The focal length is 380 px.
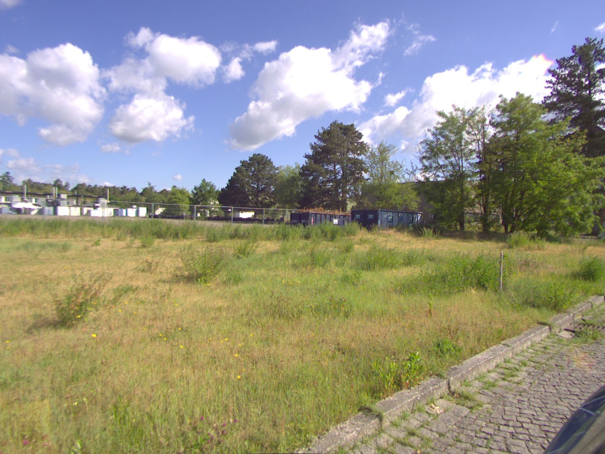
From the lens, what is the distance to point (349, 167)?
6821 centimetres

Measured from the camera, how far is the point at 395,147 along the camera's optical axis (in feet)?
214

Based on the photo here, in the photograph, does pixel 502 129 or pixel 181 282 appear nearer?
pixel 181 282

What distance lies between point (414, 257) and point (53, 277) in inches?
416

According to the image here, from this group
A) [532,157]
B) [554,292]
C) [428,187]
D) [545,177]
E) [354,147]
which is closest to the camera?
[554,292]

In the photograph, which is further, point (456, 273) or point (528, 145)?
point (528, 145)

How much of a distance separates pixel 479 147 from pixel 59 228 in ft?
93.7

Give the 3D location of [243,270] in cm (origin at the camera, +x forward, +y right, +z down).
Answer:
(907, -143, 101)

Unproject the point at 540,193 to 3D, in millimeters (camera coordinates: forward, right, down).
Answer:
(24228, 14980, -2011)

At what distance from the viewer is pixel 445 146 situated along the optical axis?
29.6 m

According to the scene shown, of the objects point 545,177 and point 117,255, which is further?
point 545,177

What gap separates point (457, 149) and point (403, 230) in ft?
26.4

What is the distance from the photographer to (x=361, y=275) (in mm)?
8661

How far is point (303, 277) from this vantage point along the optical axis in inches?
315

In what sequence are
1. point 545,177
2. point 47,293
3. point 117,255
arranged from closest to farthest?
point 47,293 → point 117,255 → point 545,177

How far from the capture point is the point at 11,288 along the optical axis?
6616 millimetres

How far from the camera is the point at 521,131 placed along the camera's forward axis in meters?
28.1

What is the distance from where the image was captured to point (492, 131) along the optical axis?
2989 cm

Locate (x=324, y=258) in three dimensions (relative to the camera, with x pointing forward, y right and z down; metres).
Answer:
(11.33, 0.68, 0.90)

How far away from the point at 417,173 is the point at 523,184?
7697 mm

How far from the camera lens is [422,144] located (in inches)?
1268

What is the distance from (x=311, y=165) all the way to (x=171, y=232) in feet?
161

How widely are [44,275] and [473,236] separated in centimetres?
2389
